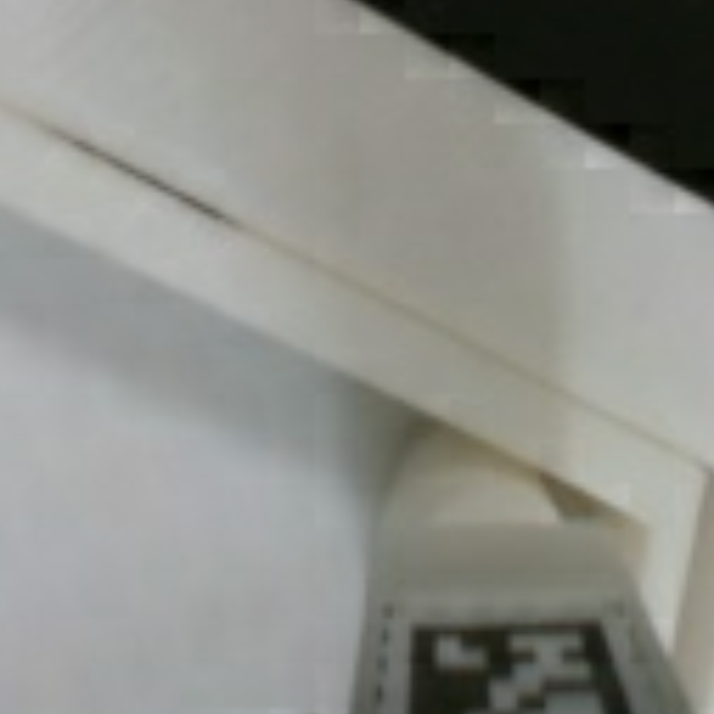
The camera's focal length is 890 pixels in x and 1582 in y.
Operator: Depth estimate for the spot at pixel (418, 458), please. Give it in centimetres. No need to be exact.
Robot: 15 centimeters.
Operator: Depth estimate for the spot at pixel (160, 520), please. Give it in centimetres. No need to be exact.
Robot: 15 centimeters.
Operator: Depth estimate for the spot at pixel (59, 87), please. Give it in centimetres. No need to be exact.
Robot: 12 centimeters.
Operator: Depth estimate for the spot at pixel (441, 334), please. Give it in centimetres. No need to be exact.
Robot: 12 centimeters.
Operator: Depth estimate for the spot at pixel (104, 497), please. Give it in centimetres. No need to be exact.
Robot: 15 centimeters.
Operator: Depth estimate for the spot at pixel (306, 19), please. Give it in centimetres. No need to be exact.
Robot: 12 centimeters.
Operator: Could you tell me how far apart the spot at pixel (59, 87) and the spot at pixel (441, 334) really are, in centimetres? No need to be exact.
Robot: Close to 5 centimeters.
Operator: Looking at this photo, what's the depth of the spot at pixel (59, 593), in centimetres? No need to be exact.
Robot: The camera is 15 centimeters from the spot at pixel (59, 593).
